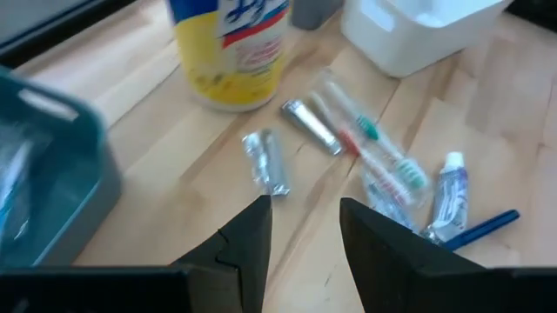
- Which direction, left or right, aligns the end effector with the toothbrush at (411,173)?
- Going by the photo, right.
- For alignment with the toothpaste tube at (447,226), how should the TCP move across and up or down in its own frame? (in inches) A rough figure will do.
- You'd move 6 inches right and 4 inches down.
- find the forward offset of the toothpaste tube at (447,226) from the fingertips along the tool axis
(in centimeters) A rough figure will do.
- 12 centimeters.
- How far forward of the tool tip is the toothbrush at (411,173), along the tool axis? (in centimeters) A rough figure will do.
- 16 centimeters or so.
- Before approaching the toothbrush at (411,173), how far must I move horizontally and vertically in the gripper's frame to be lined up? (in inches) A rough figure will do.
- It's 5 inches right and 2 inches down in the gripper's frame.
